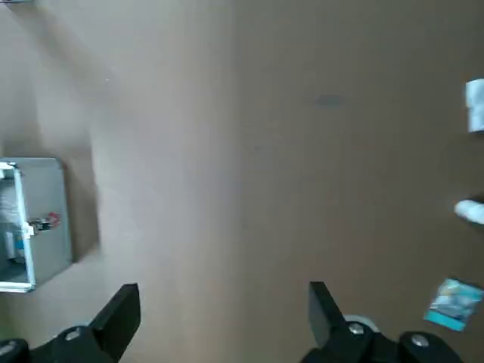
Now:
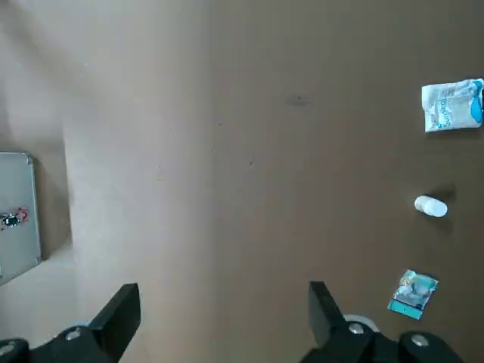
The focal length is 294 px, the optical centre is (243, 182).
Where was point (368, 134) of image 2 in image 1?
[405, 135]
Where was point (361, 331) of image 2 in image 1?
on the gripper
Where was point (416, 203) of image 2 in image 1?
[457, 208]
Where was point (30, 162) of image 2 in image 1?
[60, 168]
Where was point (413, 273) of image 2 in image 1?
[453, 282]
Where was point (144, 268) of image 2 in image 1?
[170, 272]
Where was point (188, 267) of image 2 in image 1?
[215, 271]
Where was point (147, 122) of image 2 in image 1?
[172, 125]
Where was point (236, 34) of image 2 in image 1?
[263, 32]
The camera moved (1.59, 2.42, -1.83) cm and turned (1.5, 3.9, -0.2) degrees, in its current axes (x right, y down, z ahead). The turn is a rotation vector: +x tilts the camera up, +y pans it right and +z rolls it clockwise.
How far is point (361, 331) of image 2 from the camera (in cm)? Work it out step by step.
In image 1: it moves with the camera, so can't triangulate
Depth ~ 9.4 cm
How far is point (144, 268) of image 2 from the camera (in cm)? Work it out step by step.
In image 1: (170, 272)
Lens distortion: small
Corrected for the turn = (170, 272) rotated by (-1.5, -3.9, 0.2) degrees = (147, 282)
Shift in y = 282 - 268 = 14 px
Pixels from centre = 282 - 182 = 100 px
Depth = (focal length * move down - pixels from centre * move ahead) / shift = (294 * 2.42 - 100 * (-1.83)) / 14 = (711.48 - (-183)) / 14 = 894.48 / 14 = 63.9 cm
